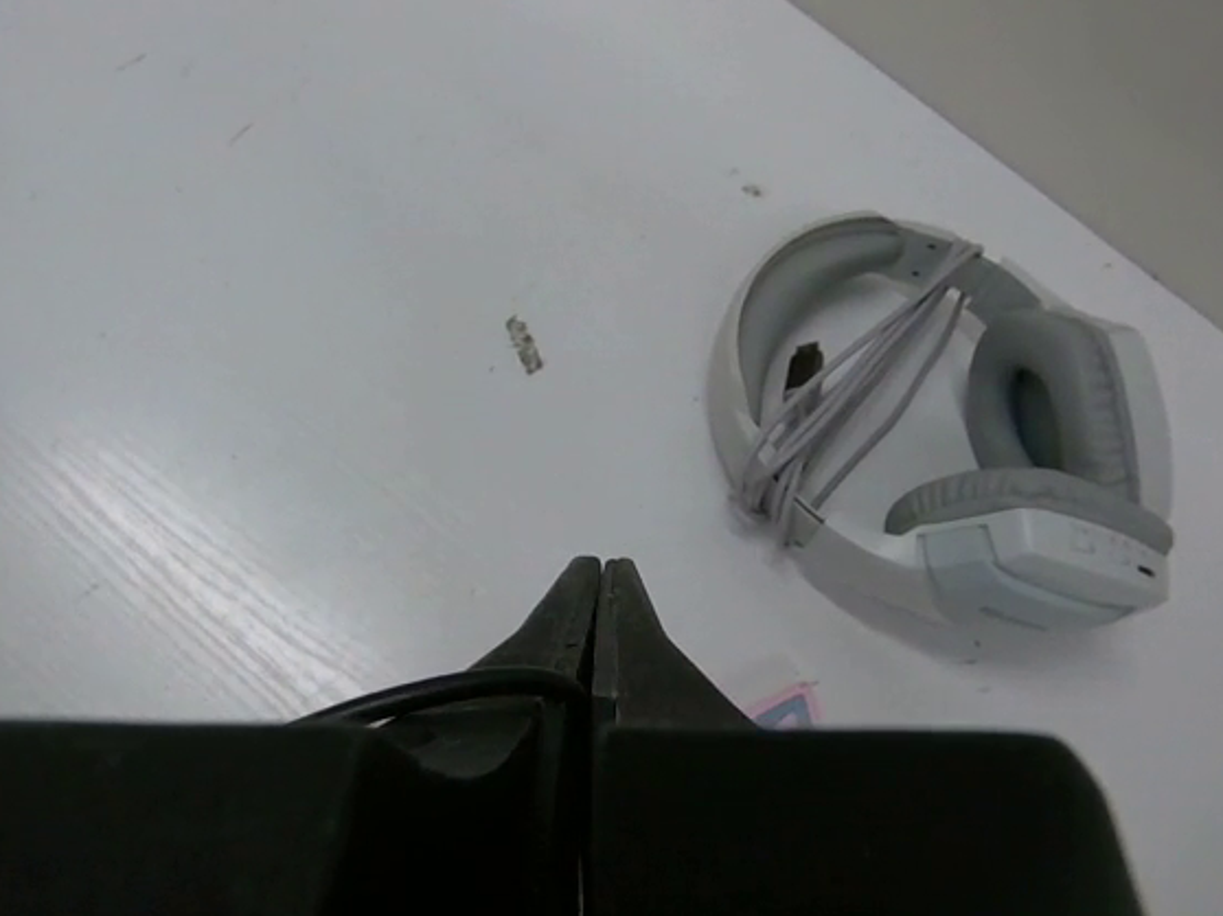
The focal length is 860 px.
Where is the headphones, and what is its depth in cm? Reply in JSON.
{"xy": [1046, 537], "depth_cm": 32.7}
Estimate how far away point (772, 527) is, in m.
0.403
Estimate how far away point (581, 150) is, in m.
0.460
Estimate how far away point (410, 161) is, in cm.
43.2
